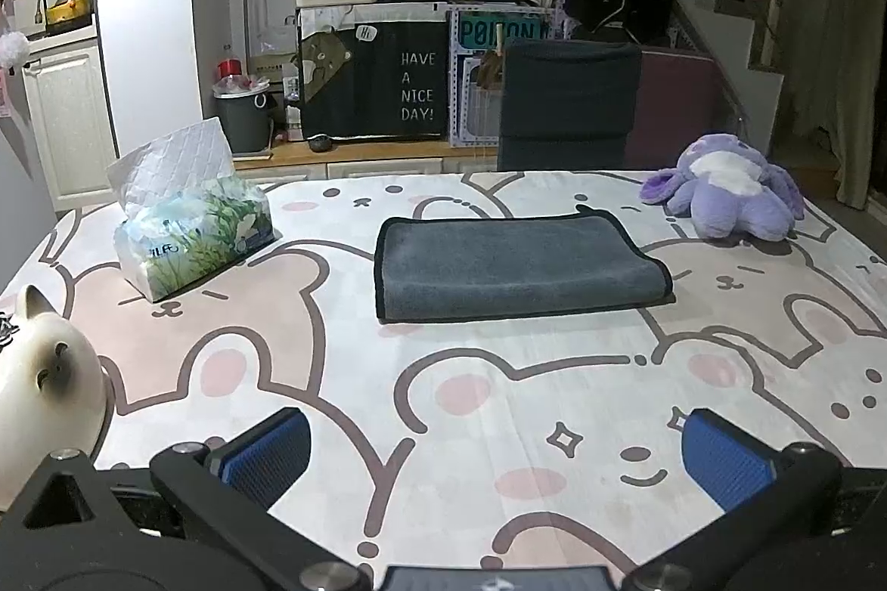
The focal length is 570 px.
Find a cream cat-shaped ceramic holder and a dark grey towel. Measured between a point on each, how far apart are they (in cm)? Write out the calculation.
Cream cat-shaped ceramic holder: pixel (33, 400), depth ≈ 29.7 cm
Dark grey towel: pixel (449, 270), depth ≈ 58.9 cm
Gap across the image ≈ 29.8 cm
Depth gap = 58.9 - 29.7 = 29.2 cm
Distance = √(gap across the image² + depth gap²) = √(29.8² + 29.2²) = 41.7 cm
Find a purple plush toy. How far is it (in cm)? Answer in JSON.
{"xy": [722, 182], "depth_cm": 71.3}
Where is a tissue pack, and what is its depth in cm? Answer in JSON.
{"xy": [214, 223], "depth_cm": 55.6}
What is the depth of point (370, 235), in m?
0.673
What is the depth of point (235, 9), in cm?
216.8
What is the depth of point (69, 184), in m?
2.032
